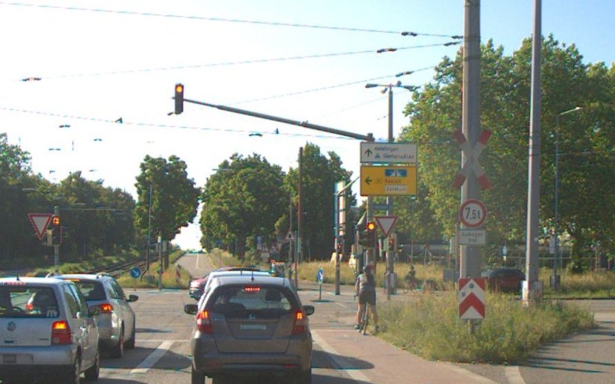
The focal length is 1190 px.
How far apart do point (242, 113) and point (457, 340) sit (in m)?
17.2

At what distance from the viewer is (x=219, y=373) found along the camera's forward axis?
54.1 feet

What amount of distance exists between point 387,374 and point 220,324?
3.94 metres

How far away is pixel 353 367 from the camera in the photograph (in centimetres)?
2032

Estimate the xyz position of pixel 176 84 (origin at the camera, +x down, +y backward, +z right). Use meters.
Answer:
(-3.14, -37.03, -4.05)

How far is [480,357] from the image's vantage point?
22.5 m

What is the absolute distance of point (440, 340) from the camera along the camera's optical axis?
23.3 meters

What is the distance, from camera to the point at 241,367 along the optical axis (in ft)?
52.2

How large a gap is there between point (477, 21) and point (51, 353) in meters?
14.0

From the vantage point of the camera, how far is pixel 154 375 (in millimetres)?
18060

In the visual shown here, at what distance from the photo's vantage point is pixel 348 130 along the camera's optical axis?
134 ft

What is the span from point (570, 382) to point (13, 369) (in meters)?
8.56

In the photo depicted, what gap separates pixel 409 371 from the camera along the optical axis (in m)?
19.9

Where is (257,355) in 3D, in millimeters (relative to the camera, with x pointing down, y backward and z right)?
(2085, -15894, -668)

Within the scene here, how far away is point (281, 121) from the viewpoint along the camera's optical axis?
128ft

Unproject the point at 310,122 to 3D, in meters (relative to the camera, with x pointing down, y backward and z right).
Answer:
(-2.18, -39.63, 0.10)

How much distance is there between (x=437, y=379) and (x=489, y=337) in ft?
16.0
